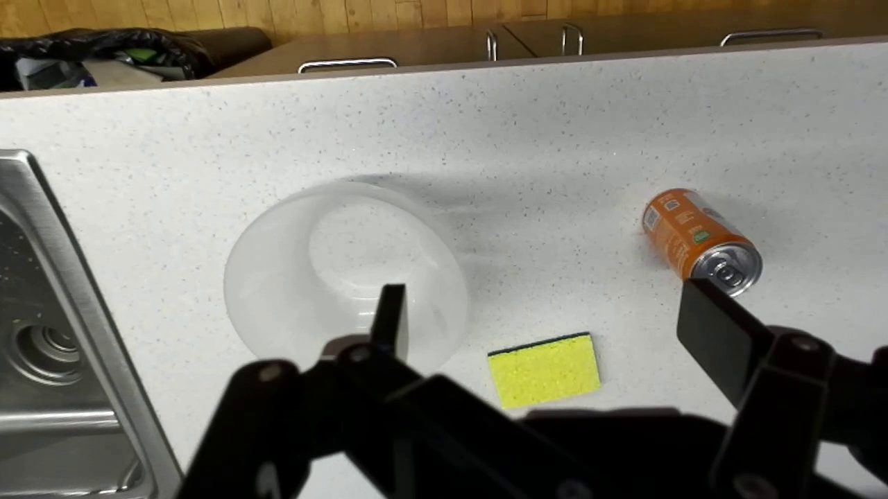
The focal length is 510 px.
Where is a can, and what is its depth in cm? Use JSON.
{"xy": [701, 244], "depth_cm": 38.1}
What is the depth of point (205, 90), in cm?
41.8
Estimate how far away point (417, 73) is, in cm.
41.5
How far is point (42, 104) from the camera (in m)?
0.423
